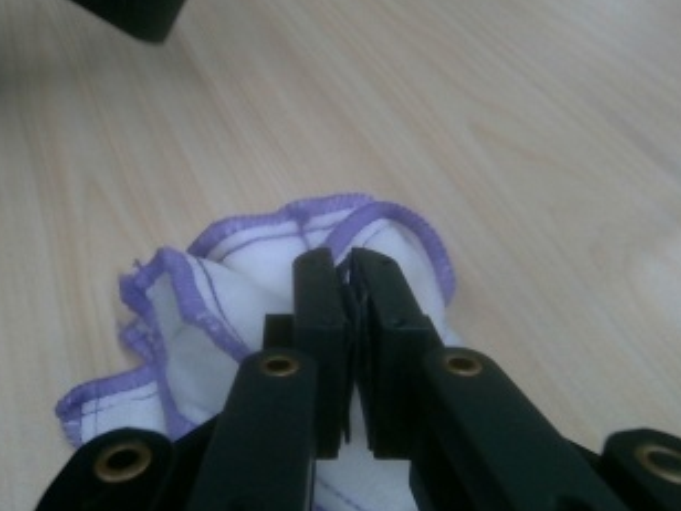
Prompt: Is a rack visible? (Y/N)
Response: N

